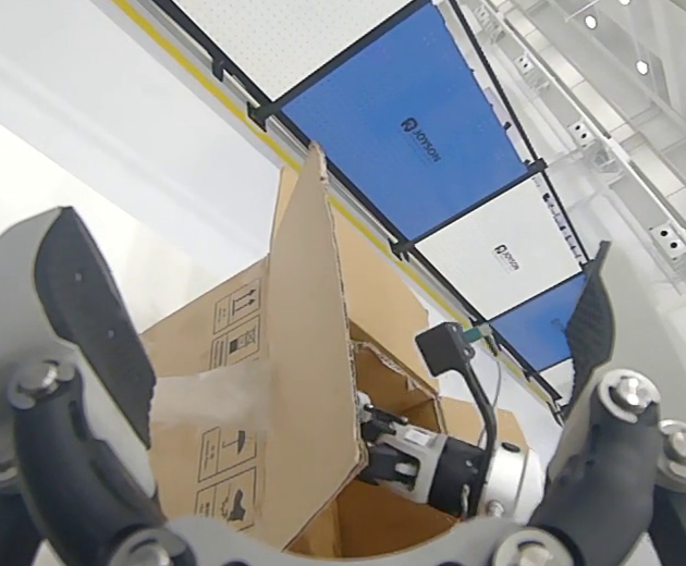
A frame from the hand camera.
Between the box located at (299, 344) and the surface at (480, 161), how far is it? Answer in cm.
300.8 cm.
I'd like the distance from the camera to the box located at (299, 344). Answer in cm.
32.0 cm.
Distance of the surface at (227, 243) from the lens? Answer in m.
1.853 m.
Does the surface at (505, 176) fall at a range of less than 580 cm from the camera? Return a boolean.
True
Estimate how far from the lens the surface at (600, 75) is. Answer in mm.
9423 mm.
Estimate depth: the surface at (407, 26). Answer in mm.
2352 mm.
